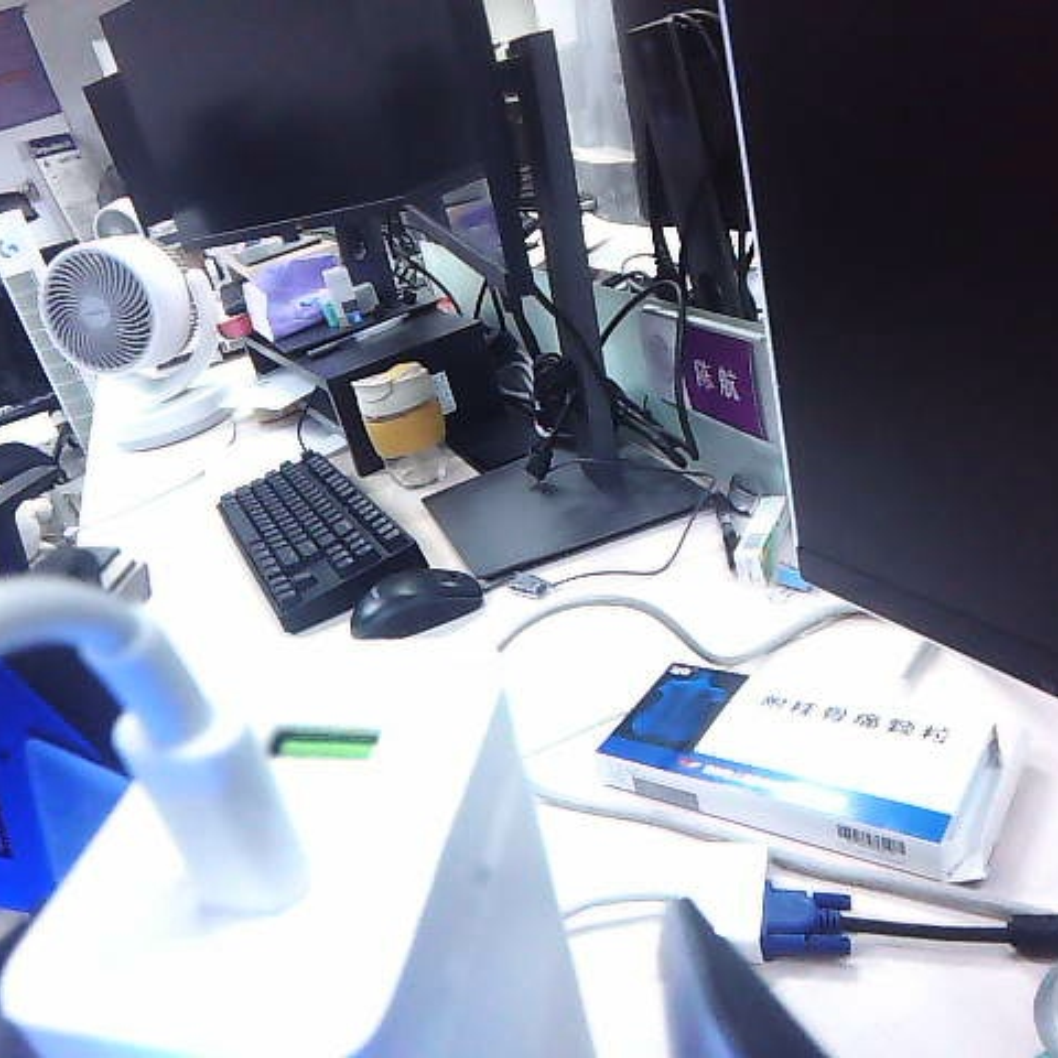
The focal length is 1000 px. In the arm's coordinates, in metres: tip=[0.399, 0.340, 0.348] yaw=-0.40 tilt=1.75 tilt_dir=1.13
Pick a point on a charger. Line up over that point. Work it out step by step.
Charger: at (340, 924)
Where the gripper would land: (371, 916)
Gap right in the picture ≈ 0.003 m
Gap up in the picture ≈ -0.014 m
Picture right, in the arm's axes = (cos(yaw), sin(yaw)) = (cos(-0.40), sin(-0.40)) = (0.921, -0.389)
Picture up, in the arm's axes = (-sin(yaw), cos(yaw)) = (0.389, 0.921)
Move = gap right · picture right + gap up · picture up = 0.003 · (0.921, -0.389) + (-0.014) · (0.389, 0.921) = (-0.003, -0.014) m
Target = tip + move = (0.399, 0.340) + (-0.003, -0.014) = (0.396, 0.326) m
Distance to move = √((-0.003)² + (-0.014)²) = 0.014 m
Already lined up (within 0.02 m)? 0.014 < 0.02, so yes
